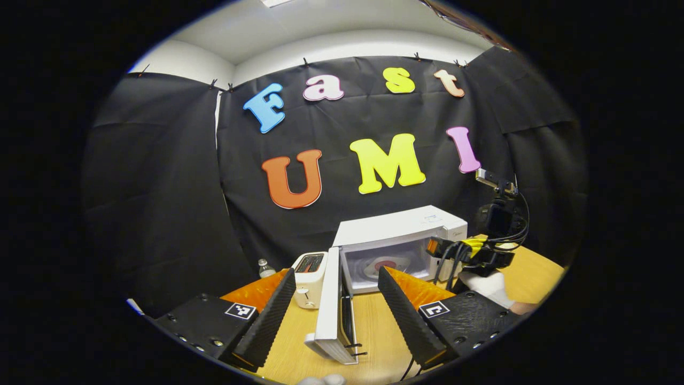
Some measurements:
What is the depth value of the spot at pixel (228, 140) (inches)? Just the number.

28.2

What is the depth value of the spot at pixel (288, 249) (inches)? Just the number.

30.6

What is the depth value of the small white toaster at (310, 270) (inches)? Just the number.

17.8

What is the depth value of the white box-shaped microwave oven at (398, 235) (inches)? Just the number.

16.4

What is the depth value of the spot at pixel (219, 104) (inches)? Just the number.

27.2

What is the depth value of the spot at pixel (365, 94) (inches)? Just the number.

30.3

